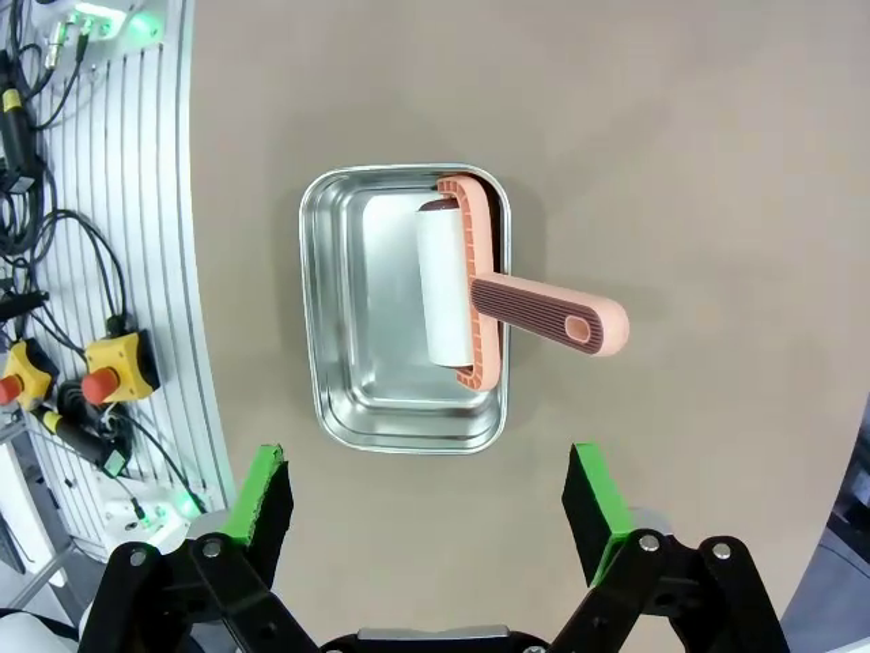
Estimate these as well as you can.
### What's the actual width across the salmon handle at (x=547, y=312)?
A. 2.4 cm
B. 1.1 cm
A

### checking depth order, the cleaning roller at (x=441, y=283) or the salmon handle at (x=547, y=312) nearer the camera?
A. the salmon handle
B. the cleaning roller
A

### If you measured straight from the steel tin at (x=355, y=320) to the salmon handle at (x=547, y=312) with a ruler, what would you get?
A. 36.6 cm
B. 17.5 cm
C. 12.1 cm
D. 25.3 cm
B

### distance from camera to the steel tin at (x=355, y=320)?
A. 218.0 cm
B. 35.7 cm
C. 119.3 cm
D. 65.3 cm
B

